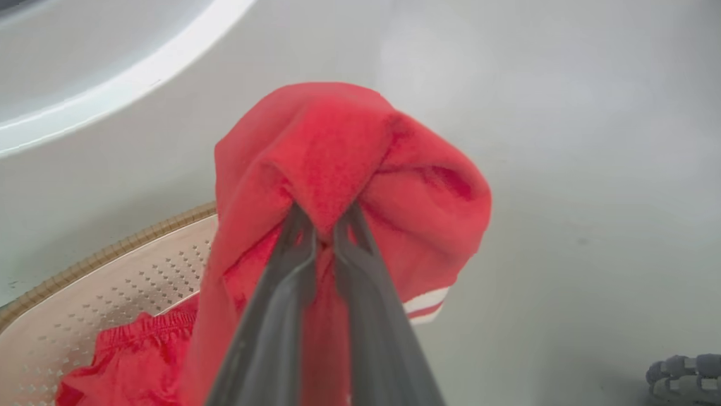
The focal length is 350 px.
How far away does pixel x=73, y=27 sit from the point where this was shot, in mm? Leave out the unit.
193
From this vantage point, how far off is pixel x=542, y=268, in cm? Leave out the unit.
50.7
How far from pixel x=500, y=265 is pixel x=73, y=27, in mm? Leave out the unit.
516
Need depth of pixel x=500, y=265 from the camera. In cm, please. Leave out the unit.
49.8
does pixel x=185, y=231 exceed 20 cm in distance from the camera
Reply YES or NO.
YES.
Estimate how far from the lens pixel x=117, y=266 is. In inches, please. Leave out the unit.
11.4
